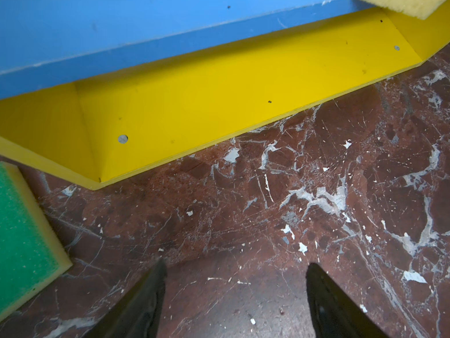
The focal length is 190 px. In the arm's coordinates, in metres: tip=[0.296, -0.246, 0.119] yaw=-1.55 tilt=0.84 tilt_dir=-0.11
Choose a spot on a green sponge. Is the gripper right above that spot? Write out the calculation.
Green sponge: pixel (14, 257)
Where the gripper would land: (217, 259)
Gap right in the image ≈ -0.168 m
Gap up in the image ≈ 0.004 m
Image right, in the arm's axes = (cos(yaw), sin(yaw)) = (cos(-1.55), sin(-1.55)) = (0.021, -1.000)
Image up, in the arm's axes = (-sin(yaw), cos(yaw)) = (1.000, 0.021)
Move = gap right · image right + gap up · image up = -0.168 · (0.021, -1.000) + 0.004 · (1.000, 0.021) = (0.000, 0.168) m
Goal = tip + move = (0.296, -0.246) + (0.000, 0.168) = (0.296, -0.078) m
Distance to move = √(0.000² + 0.168²) = 0.168 m
Lined up (within 0.02 m)? 0.168 ≥ 0.02, so no
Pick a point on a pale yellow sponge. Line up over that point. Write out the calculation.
Pale yellow sponge: pixel (418, 4)
Where the gripper would land: (217, 259)
Gap right in the image ≈ 0.118 m
Gap up in the image ≈ 0.150 m
Image right, in the arm's axes = (cos(yaw), sin(yaw)) = (cos(-1.55), sin(-1.55)) = (0.021, -1.000)
Image up, in the arm's axes = (-sin(yaw), cos(yaw)) = (1.000, 0.021)
Move = gap right · image right + gap up · image up = 0.118 · (0.021, -1.000) + 0.150 · (1.000, 0.021) = (0.152, -0.115) m
Goal = tip + move = (0.296, -0.246) + (0.152, -0.115) = (0.448, -0.361) m
Distance to move = √(0.152² + (-0.115)²) = 0.191 m
Lined up to begin with (within 0.02 m)? 0.191 ≥ 0.02, so no
